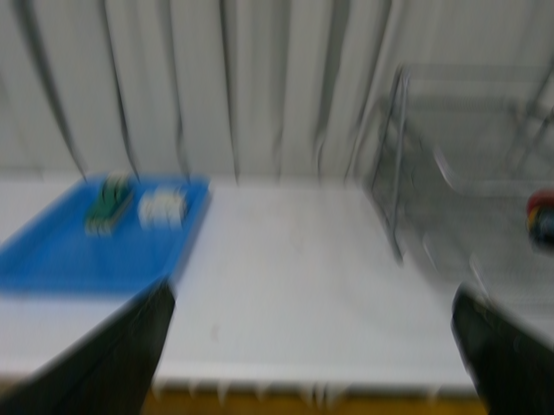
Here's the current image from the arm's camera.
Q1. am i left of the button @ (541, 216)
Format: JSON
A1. {"result": true}

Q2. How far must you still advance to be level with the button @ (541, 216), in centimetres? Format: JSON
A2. {"result_cm": 27.6}

